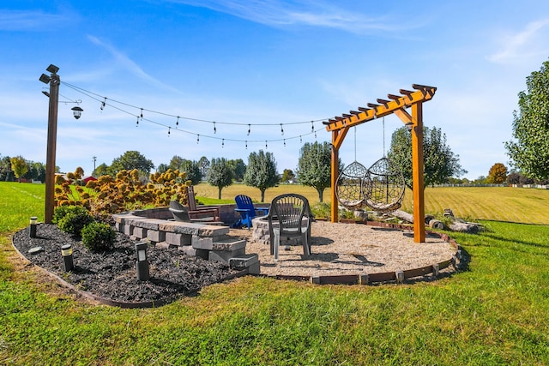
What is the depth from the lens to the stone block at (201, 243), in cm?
442.2
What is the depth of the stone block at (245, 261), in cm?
416.0
